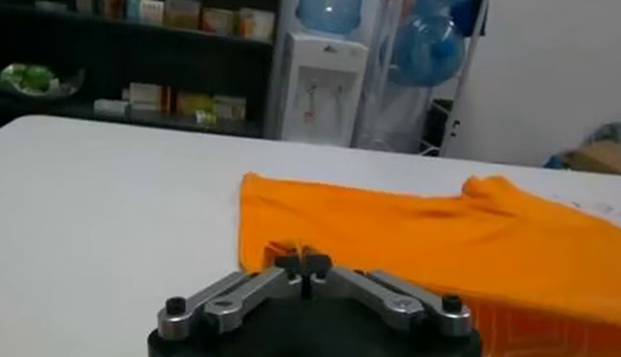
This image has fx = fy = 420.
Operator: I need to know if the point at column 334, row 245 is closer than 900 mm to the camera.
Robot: Yes.
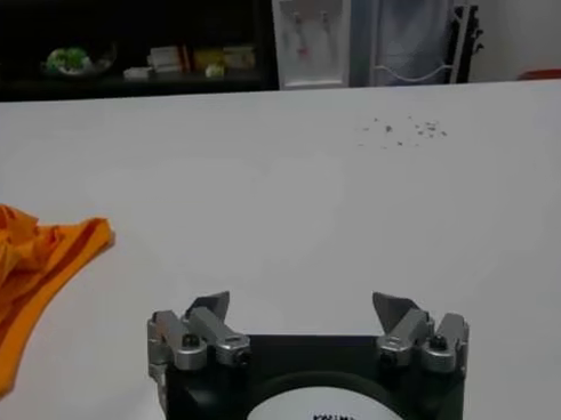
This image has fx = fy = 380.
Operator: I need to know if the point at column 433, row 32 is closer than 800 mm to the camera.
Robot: No.
